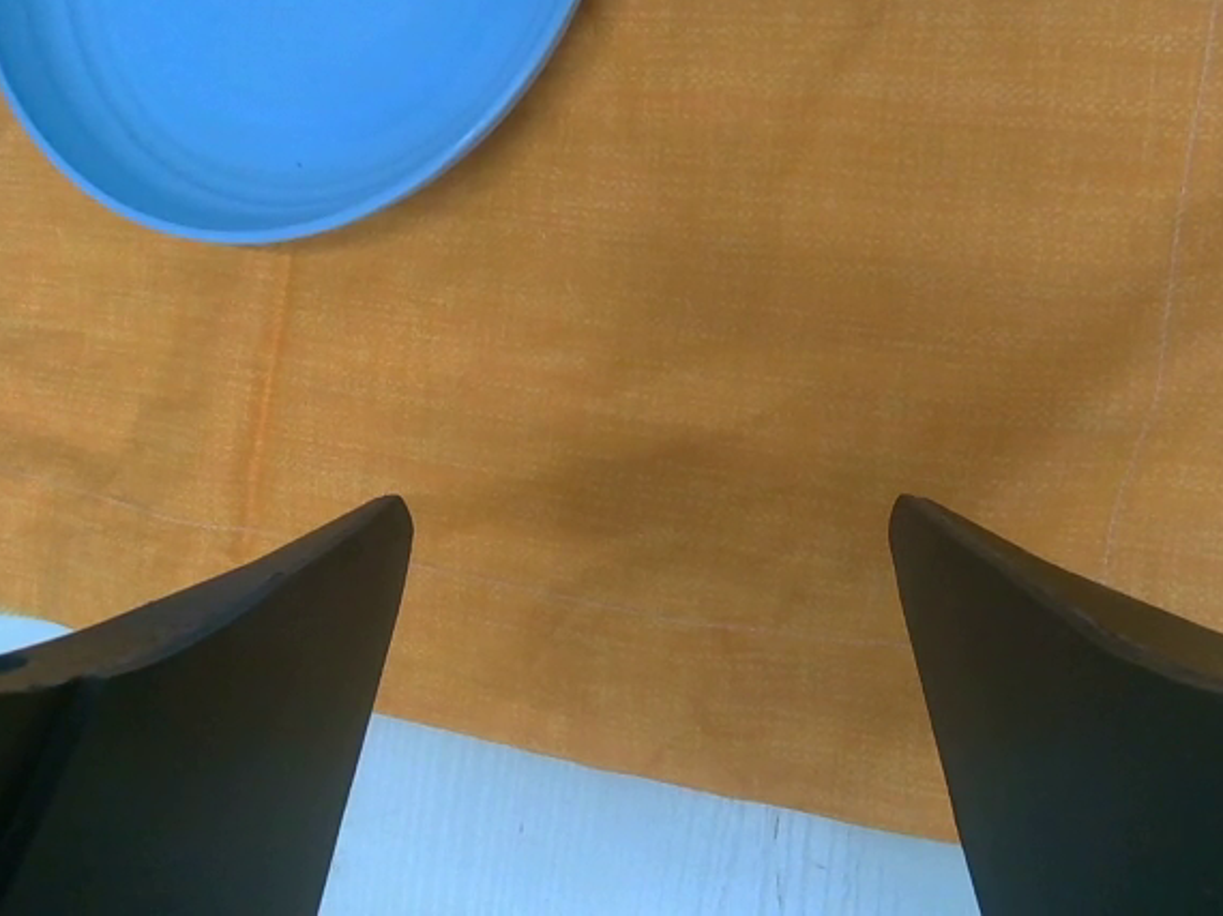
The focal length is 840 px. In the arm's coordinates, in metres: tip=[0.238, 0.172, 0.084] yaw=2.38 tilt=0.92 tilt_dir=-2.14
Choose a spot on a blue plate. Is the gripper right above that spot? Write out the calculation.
Blue plate: pixel (249, 63)
Where the gripper would land: (710, 483)
Offset right in the image: about -0.138 m
Offset up in the image: about 0.123 m
Image right, in the arm's axes = (cos(yaw), sin(yaw)) = (cos(2.38), sin(2.38)) = (-0.724, 0.690)
Image up, in the arm's axes = (-sin(yaw), cos(yaw)) = (-0.690, -0.724)
Move = offset right * image right + offset up * image up = -0.138 * (-0.724, 0.690) + 0.123 * (-0.690, -0.724) = (0.015, -0.184) m
Goal = tip + move = (0.238, 0.172) + (0.015, -0.184) = (0.253, -0.012) m
Length of the move = sqrt(0.015^2 + (-0.184)^2) = 0.185 m
Lined up (within 0.02 m)? 0.185 >= 0.02, so no
